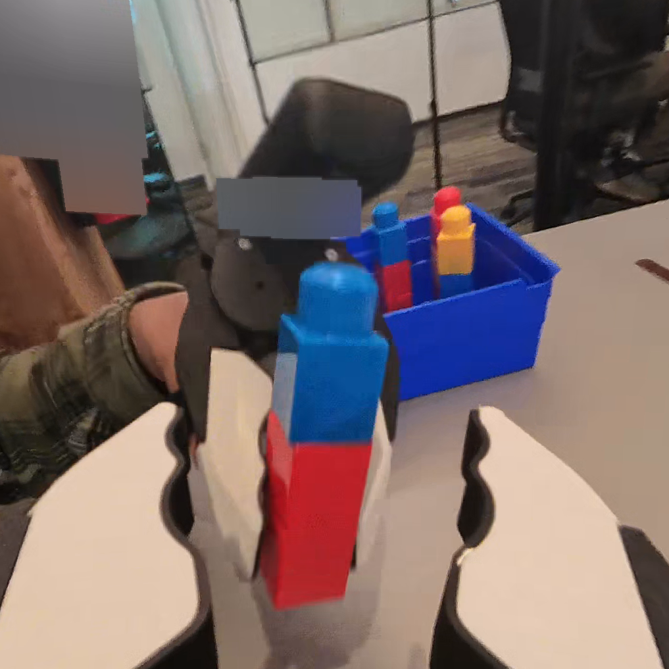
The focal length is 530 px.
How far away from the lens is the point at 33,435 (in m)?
0.36

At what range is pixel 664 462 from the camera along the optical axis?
0.39m

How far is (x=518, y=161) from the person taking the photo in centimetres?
385.1

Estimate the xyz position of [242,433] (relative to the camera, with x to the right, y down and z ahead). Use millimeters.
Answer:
(-38, 43, 212)

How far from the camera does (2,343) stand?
765mm

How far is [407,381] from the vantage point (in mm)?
506

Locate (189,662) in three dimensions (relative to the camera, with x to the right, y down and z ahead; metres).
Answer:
(-0.019, 0.043, 0.062)

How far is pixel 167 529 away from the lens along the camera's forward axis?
0.08 metres

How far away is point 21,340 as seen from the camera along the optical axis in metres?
0.77

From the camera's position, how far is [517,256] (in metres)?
0.55

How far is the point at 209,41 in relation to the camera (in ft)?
14.97
